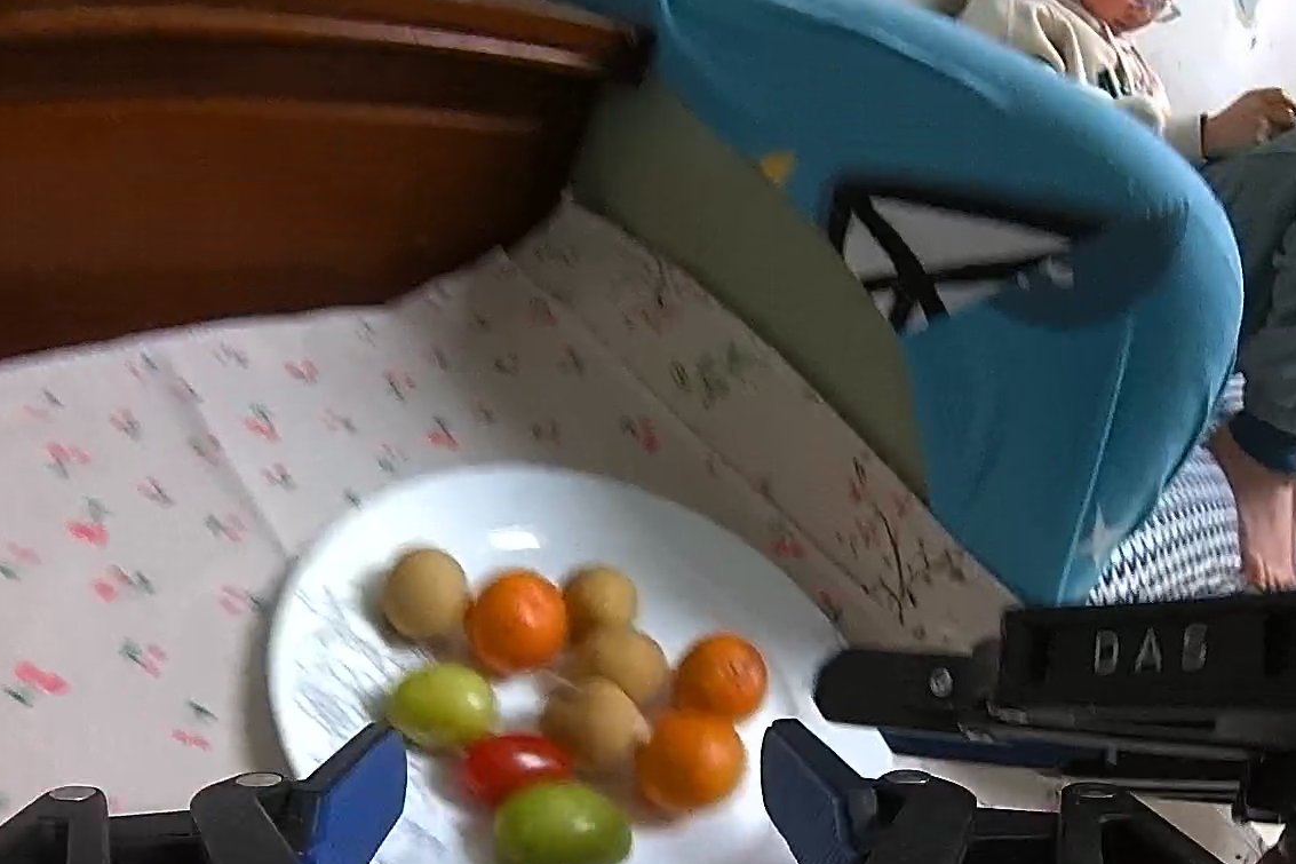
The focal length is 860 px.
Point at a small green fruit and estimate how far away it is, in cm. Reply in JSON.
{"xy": [442, 705], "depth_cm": 22.8}
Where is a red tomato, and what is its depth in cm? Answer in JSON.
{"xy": [516, 765], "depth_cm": 22.2}
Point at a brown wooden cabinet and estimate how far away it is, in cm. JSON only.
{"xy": [106, 179], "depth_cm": 29.4}
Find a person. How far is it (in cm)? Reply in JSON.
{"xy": [1122, 30], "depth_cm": 79.0}
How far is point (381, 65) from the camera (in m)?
0.324
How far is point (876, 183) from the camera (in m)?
0.284
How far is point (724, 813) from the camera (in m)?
0.250
